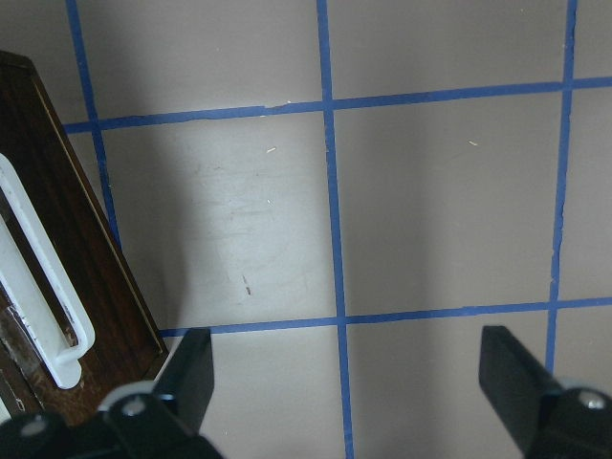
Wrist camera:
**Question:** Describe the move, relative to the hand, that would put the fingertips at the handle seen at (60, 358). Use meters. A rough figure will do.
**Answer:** left 0.20 meters; down 0.09 meters; forward 0.15 meters

